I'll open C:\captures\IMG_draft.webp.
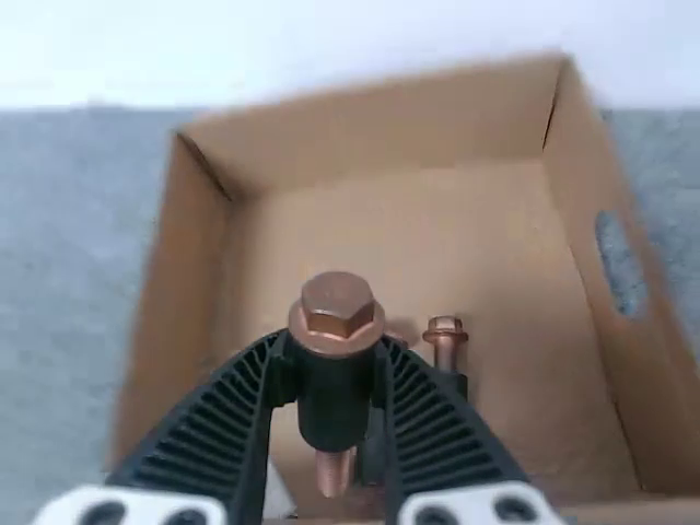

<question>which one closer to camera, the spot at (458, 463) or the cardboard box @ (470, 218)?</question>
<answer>the spot at (458, 463)</answer>
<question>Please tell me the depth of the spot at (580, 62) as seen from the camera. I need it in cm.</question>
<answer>27.8 centimeters</answer>
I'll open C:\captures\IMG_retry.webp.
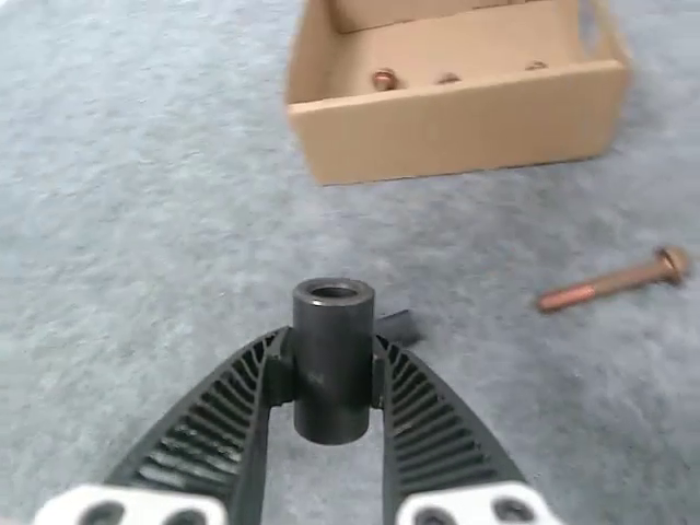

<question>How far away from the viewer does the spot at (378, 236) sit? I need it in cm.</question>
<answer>31.2 centimeters</answer>
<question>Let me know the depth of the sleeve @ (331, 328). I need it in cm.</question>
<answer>11.7 centimeters</answer>
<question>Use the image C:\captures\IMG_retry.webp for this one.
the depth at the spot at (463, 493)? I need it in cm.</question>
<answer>7.6 centimeters</answer>
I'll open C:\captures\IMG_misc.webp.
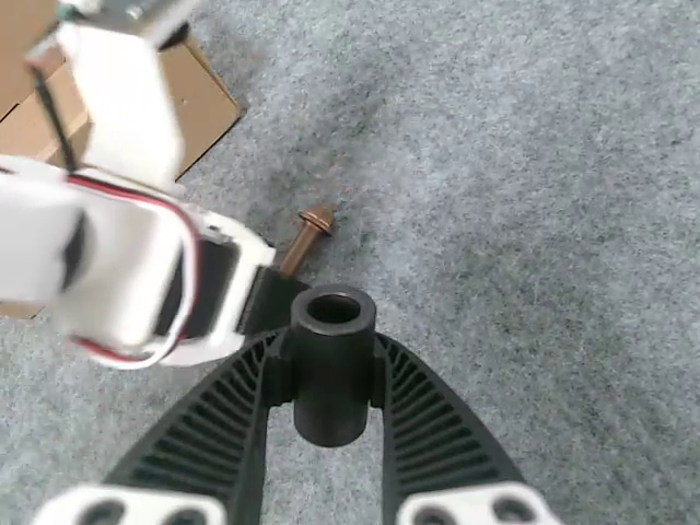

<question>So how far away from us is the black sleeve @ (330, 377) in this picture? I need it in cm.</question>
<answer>11.6 centimeters</answer>
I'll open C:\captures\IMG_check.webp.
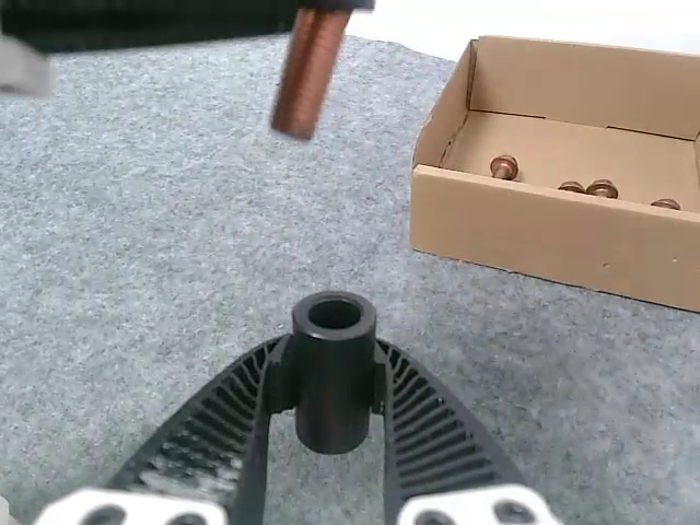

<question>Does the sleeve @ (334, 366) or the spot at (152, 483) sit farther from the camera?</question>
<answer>the sleeve @ (334, 366)</answer>
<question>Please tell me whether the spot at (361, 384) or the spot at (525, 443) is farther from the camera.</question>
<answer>the spot at (525, 443)</answer>
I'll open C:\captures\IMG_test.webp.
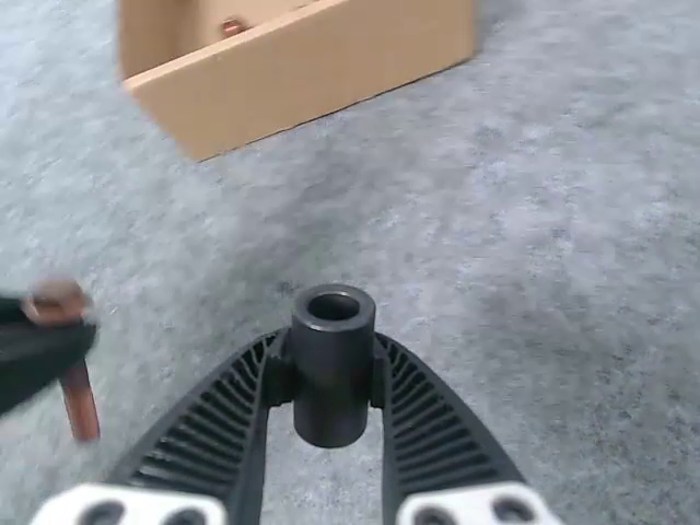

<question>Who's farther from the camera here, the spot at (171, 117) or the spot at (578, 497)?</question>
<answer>the spot at (171, 117)</answer>
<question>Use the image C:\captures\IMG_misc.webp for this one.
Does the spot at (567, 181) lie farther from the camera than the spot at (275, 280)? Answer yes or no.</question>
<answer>yes</answer>
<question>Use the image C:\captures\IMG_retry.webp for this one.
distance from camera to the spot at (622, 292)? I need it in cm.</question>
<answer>26.0 centimeters</answer>
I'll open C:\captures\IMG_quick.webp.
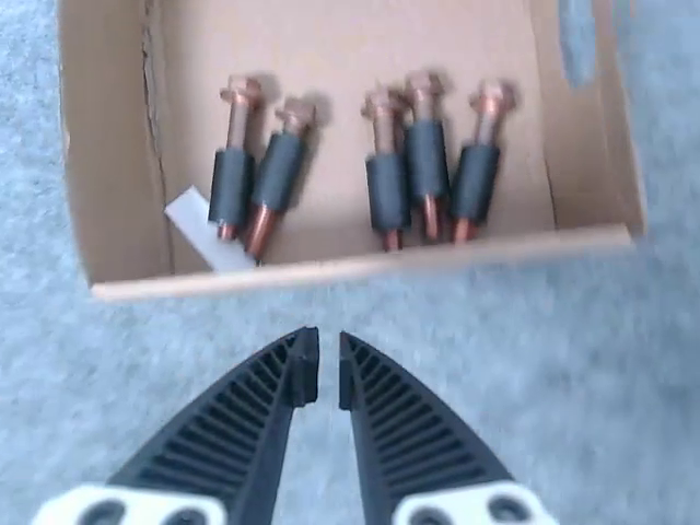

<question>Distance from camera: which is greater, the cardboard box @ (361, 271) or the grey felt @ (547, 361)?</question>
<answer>the grey felt</answer>
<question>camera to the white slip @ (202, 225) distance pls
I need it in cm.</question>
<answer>23.6 centimeters</answer>
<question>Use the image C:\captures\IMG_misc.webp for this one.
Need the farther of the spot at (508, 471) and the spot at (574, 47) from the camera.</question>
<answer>the spot at (574, 47)</answer>
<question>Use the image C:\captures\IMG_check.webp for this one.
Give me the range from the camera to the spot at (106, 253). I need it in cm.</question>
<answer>34.4 centimeters</answer>
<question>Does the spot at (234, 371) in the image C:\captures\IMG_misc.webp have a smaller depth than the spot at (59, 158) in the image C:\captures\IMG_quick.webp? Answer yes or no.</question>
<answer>yes</answer>
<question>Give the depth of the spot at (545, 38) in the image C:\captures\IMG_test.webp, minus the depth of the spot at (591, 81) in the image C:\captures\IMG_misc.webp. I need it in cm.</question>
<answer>4.0 centimeters</answer>
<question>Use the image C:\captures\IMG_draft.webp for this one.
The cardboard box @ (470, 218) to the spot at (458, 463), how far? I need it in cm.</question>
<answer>20.3 centimeters</answer>
